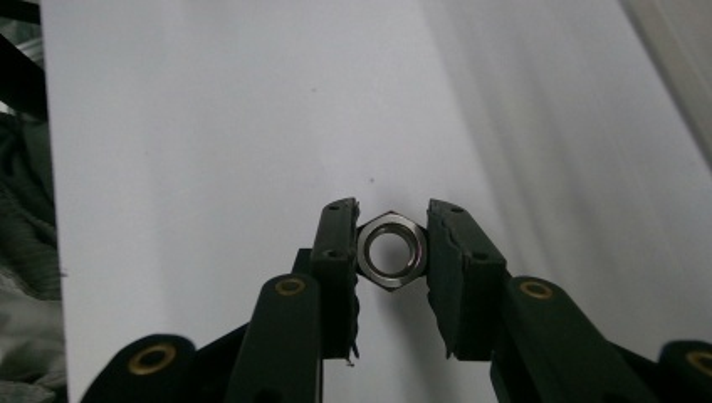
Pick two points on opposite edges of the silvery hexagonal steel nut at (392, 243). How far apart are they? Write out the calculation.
Physical size: about 2.0 cm
Edge pixels: (392, 212), (392, 289)
Size in pixels = 289 - 212 = 77 px
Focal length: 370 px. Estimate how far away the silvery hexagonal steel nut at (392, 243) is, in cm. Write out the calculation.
Distance = focal length * physical size / size in pixels = 370 * 2.0 / 77 = 9.6 cm
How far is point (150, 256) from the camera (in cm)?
14.3
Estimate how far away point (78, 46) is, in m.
0.18
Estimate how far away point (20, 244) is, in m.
0.24
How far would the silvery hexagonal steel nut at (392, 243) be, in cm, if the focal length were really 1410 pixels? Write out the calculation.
Distance = focal length * physical size / size in pixels = 1410 * 2.0 / 77 = 36.6 cm
